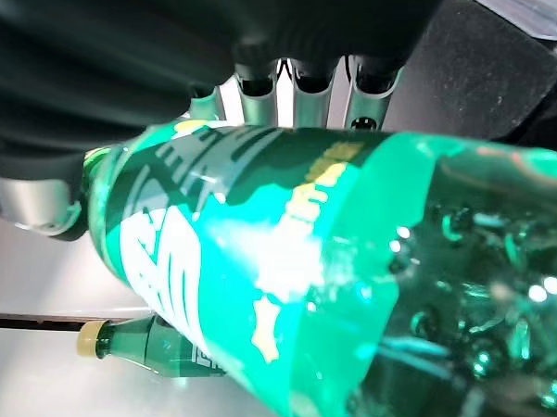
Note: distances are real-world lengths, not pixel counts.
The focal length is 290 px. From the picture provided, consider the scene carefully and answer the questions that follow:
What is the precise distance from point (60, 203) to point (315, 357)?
0.10 meters

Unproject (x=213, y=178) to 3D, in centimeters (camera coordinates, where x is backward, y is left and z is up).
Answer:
(-8.5, 1.9, 0.9)

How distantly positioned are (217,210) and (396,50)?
0.06 meters

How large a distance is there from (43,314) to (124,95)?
1.074 ft

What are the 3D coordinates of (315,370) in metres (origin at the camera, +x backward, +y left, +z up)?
(-0.063, -0.008, -0.035)

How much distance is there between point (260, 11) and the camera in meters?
0.06

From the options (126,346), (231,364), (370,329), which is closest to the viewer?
(370,329)

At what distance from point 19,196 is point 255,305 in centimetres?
7.9

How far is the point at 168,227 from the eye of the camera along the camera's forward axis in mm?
87

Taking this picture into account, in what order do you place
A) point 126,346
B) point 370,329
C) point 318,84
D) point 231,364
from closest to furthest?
point 370,329
point 231,364
point 318,84
point 126,346

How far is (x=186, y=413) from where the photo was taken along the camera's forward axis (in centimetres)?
22.9

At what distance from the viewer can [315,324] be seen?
63 mm

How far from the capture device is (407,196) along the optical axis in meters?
0.06

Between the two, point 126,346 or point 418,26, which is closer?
point 418,26

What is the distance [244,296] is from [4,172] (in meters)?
0.07

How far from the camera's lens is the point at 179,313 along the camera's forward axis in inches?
3.40

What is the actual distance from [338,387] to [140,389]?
0.25 meters

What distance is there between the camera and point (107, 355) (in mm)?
231

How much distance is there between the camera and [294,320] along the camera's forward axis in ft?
0.21

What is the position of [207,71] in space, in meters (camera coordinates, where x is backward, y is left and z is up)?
(-0.064, 0.015, 0.029)

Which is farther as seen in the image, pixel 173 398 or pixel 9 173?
pixel 173 398

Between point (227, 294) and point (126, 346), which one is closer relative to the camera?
point (227, 294)

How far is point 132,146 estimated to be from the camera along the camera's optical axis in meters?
0.10
